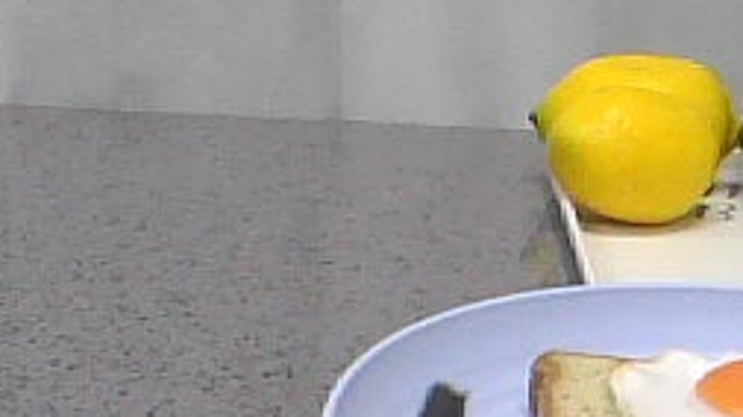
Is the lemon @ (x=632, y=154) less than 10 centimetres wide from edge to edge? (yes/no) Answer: Yes.
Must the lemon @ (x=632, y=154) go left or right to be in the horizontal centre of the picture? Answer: Left.
